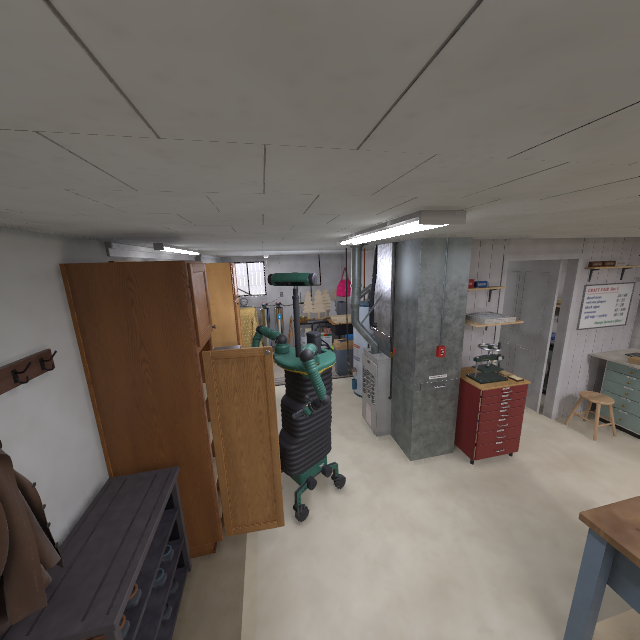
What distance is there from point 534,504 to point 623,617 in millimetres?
863

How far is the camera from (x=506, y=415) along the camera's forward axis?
8.489 ft

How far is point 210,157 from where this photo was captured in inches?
18.22

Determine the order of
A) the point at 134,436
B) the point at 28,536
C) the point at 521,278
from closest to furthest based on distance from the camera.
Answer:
the point at 28,536
the point at 134,436
the point at 521,278

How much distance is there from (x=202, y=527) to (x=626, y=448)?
4310 mm

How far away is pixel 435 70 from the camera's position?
0.27m

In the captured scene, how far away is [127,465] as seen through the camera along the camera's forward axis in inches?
66.50

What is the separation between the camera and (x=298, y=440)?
2178mm

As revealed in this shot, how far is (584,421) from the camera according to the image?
3378 millimetres

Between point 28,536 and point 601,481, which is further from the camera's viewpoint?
point 601,481

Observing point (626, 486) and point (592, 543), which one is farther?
point (626, 486)

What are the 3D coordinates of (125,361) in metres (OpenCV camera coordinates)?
(-1.148, 0.245, 1.562)

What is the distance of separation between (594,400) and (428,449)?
2049 mm

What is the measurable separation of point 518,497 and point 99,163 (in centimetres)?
340.3

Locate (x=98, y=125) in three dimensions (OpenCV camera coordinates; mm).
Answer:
(-292, -256, 349)

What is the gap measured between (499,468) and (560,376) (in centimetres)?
158.6

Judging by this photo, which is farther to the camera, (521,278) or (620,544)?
(521,278)

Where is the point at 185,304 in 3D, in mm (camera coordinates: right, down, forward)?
(-797, -92, 1568)

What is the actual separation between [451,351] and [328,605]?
216.4 centimetres

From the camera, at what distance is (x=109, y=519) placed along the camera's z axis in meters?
1.37

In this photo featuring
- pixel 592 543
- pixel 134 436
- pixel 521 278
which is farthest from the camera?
pixel 521 278

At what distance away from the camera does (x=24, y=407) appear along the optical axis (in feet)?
3.75

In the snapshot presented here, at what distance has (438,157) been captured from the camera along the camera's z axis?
494mm
